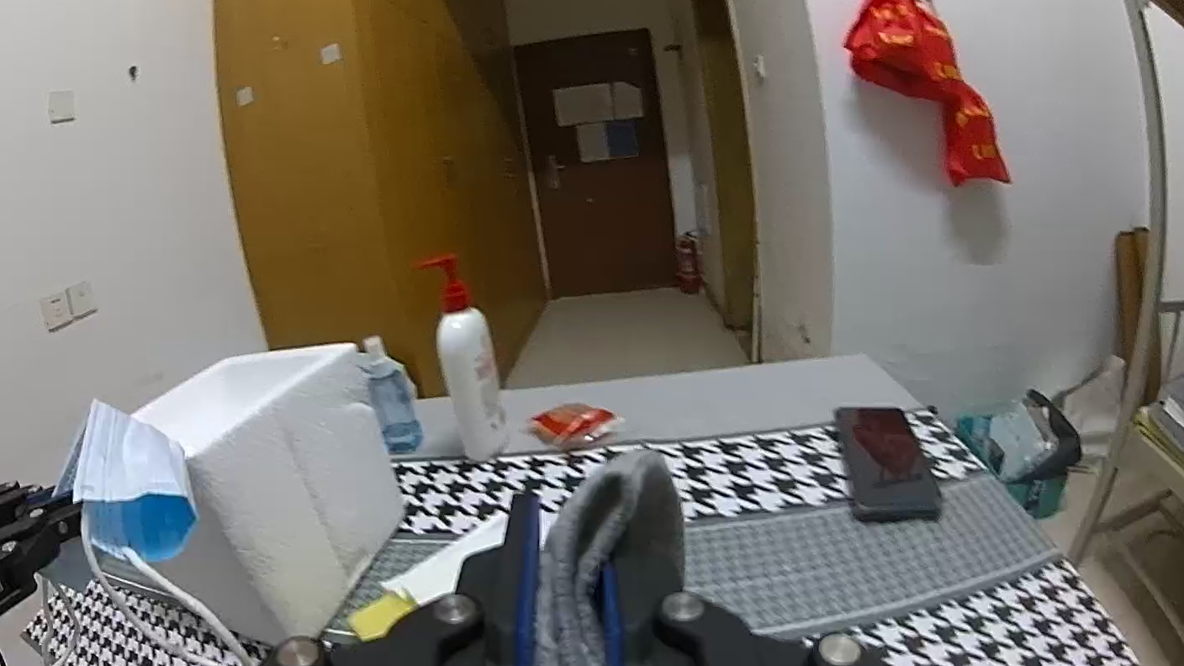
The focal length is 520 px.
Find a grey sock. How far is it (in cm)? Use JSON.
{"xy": [570, 600], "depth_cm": 9.2}
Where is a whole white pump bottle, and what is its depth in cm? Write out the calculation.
Position in the image: (471, 383)
Edges: (446, 254), (487, 458)
Size in pixels = √((487 − 446)² + (458 − 254)²) = 208 px
True size ≈ 20.0 cm
Distance from the camera = focal length × true size / size in pixels = 520 × 20.0 / 208 = 50.0 cm
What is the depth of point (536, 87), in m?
3.47
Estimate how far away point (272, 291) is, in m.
1.57
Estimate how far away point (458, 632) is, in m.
0.07
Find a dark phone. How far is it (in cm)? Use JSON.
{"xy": [885, 461], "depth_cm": 37.0}
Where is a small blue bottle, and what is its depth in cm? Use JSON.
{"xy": [388, 404], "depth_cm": 52.6}
